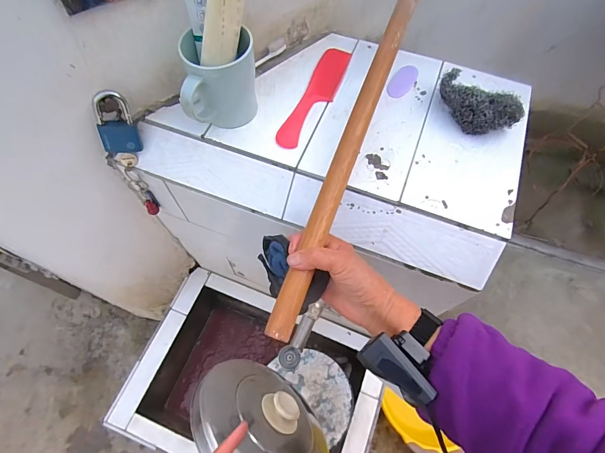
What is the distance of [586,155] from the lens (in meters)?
1.246

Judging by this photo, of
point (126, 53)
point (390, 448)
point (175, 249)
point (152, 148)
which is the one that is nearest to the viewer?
point (126, 53)

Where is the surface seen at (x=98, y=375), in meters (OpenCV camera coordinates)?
(-0.703, 0.513, 1.193)

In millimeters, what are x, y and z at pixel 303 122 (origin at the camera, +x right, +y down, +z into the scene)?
(1, -146, 488)

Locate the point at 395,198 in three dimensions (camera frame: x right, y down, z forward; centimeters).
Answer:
(11.7, -3.6, 43.7)

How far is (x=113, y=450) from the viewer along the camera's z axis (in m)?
1.090

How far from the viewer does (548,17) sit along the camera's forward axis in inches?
46.95

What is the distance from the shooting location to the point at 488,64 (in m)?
1.423

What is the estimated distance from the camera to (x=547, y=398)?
273 mm

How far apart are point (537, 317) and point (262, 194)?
1184 millimetres

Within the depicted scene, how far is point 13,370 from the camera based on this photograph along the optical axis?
1193 mm

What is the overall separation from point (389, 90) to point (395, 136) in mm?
85

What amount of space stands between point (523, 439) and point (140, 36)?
1.823 feet

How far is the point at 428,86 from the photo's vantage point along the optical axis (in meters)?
0.516

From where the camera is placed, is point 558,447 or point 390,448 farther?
point 390,448

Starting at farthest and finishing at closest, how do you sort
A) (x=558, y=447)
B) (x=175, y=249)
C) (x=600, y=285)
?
(x=600, y=285)
(x=175, y=249)
(x=558, y=447)

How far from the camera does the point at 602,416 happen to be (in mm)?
266

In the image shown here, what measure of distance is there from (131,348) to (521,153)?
128.3 cm

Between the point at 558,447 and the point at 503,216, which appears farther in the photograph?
the point at 503,216

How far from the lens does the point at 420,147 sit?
470 mm

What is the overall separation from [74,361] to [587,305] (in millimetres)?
1819

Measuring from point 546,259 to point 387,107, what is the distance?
1154 mm

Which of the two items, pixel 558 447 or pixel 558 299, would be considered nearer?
pixel 558 447
